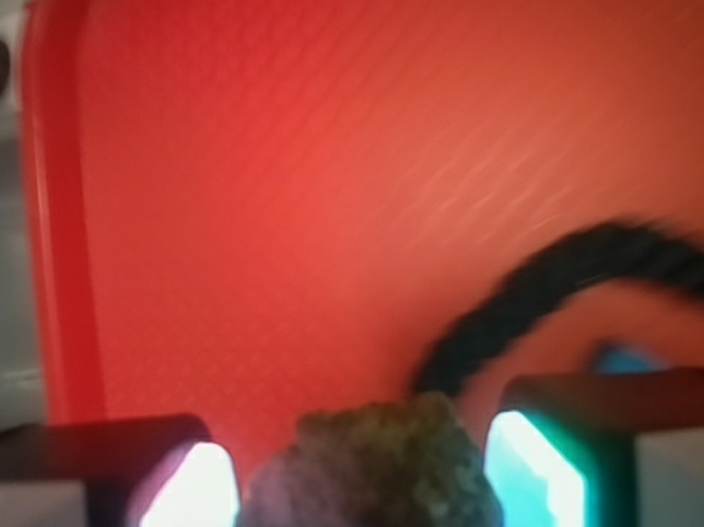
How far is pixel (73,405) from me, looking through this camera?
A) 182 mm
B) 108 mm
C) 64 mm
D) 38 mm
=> A
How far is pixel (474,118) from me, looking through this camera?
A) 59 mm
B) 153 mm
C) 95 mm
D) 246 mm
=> B
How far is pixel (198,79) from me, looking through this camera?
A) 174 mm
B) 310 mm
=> A
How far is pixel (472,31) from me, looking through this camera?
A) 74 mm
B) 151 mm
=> B
